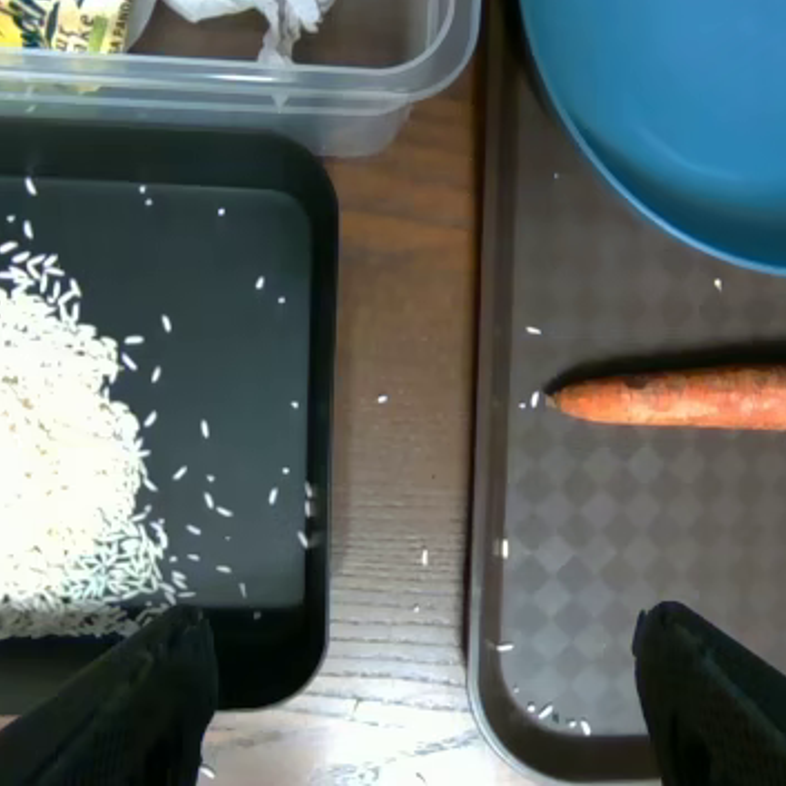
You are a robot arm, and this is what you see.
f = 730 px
[request] When adding a border on one side to centre the black tray at (239, 226), which side gets the border, right or left?
[reply] left
[request] Which border of the frame, right or left, lies furthest from the black tray at (239, 226)?
[reply] right
